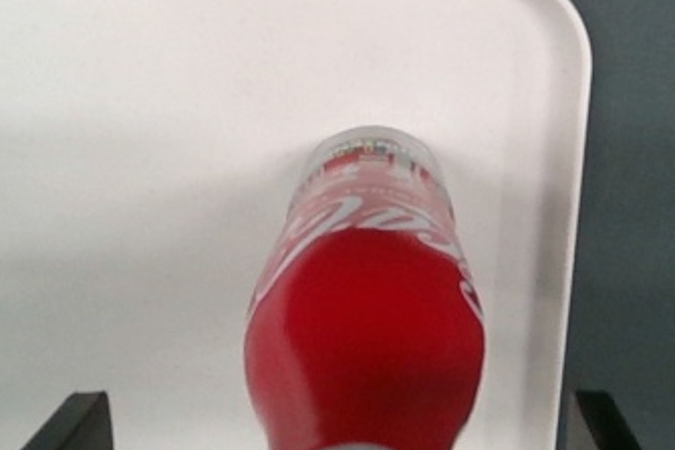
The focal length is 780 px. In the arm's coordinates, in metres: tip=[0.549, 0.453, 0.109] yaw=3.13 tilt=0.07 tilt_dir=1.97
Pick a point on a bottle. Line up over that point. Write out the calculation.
Bottle: at (365, 331)
Where the gripper would land: (346, 219)
Offset right in the picture ~ 0.007 m
Offset up in the picture ~ 0.020 m, ignoring height (the point only appears below the landing spot because of the viewpoint)
Picture right, in the arm's axes = (cos(yaw), sin(yaw)) = (cos(3.13), sin(3.13)) = (-1.000, 0.012)
Picture up, in the arm's axes = (-sin(yaw), cos(yaw)) = (-0.012, -1.000)
Move = offset right * picture right + offset up * picture up = 0.007 * (-1.000, 0.012) + 0.020 * (-0.012, -1.000) = (-0.007, -0.020) m
Goal = tip + move = (0.549, 0.453) + (-0.007, -0.020) = (0.542, 0.433) m
Length of the move = sqrt((-0.007)**2 + (-0.020)**2) = 0.021 m
Lined up before moving (within 0.02 m)? 0.021 >= 0.02, so no
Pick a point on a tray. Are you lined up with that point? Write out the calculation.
Tray: at (17, 160)
Where the gripper would land: (346, 219)
Offset right in the picture ~ -0.115 m
Offset up in the picture ~ 0.026 m
Picture right, in the arm's axes = (cos(yaw), sin(yaw)) = (cos(3.13), sin(3.13)) = (-1.000, 0.012)
Picture up, in the arm's axes = (-sin(yaw), cos(yaw)) = (-0.012, -1.000)
Move = offset right * picture right + offset up * picture up = -0.115 * (-1.000, 0.012) + 0.026 * (-0.012, -1.000) = (0.115, -0.027) m
Goal = tip + move = (0.549, 0.453) + (0.115, -0.027) = (0.664, 0.426) m
Length of the move = sqrt(0.115**2 + (-0.027)**2) = 0.118 m
Lined up (within 0.02 m)? 0.118 >= 0.02, so no
